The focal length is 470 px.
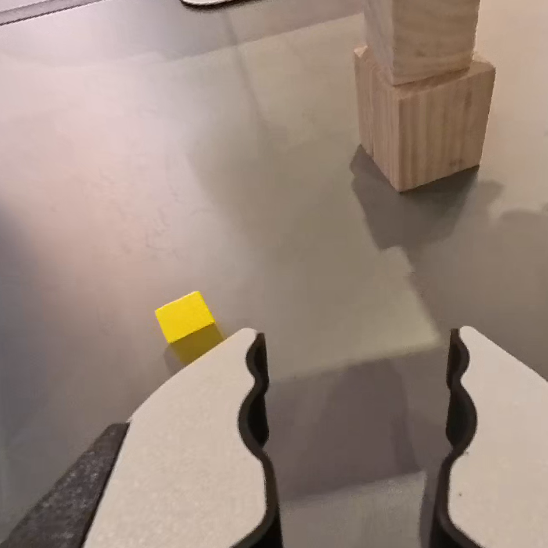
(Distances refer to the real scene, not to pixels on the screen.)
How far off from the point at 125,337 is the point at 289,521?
0.117m

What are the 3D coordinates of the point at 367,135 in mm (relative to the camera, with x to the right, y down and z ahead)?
(55, -73, 273)

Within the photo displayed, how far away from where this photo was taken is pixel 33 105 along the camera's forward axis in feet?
1.264

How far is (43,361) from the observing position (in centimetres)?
23.0

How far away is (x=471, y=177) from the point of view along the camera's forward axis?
0.825 ft

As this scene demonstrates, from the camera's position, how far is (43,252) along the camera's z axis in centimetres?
28.1

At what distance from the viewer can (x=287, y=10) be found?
0.418 meters

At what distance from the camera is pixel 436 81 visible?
0.222 meters

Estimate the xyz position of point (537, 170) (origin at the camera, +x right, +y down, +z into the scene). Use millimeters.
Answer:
(143, -55, 245)

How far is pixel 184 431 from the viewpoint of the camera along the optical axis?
0.293 ft

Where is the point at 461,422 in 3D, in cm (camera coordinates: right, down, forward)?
(3.9, 3.1, 8.8)

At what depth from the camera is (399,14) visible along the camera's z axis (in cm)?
20.5

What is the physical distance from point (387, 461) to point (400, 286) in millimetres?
85

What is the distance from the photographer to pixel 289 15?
412 mm
